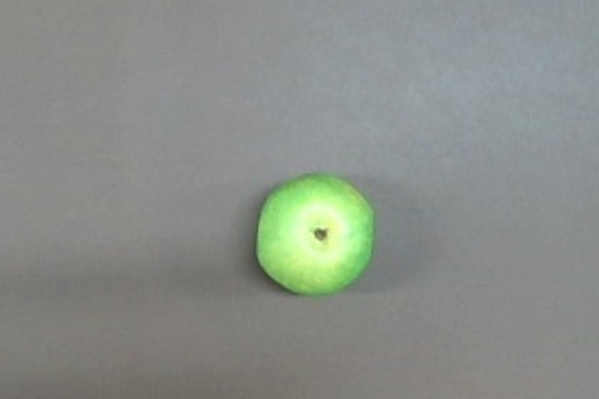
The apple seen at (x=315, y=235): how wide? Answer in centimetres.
Close to 7.1 centimetres.
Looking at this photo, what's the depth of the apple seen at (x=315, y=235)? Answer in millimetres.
It's roughly 525 millimetres from the lens.
